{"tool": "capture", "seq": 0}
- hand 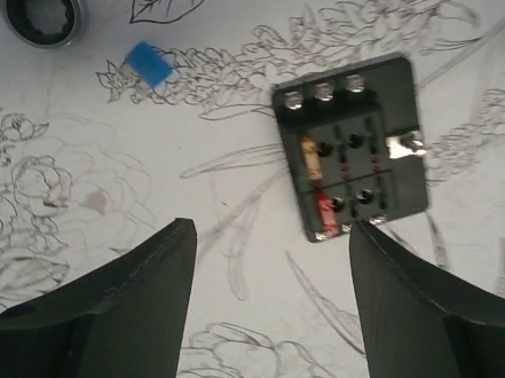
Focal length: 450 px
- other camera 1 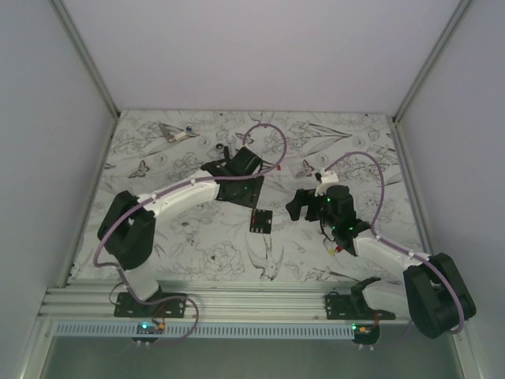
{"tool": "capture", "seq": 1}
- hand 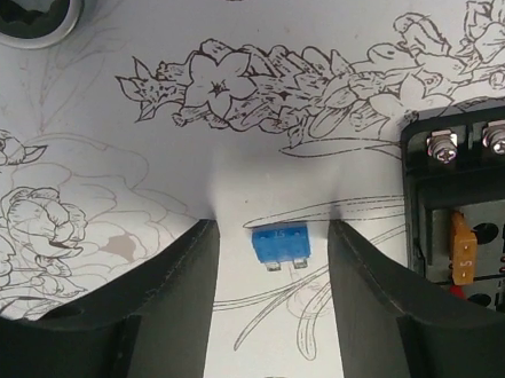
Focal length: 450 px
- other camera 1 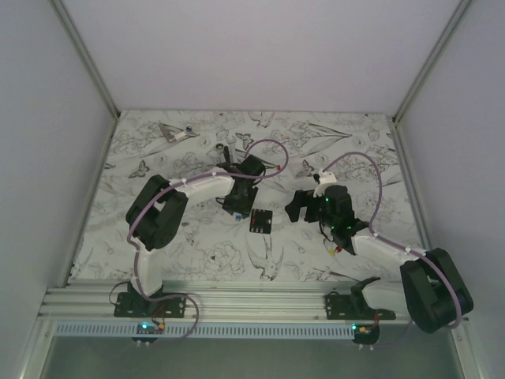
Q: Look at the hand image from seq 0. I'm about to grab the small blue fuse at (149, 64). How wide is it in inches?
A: 0.6 in
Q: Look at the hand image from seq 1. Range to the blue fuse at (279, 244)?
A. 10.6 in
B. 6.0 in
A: B. 6.0 in
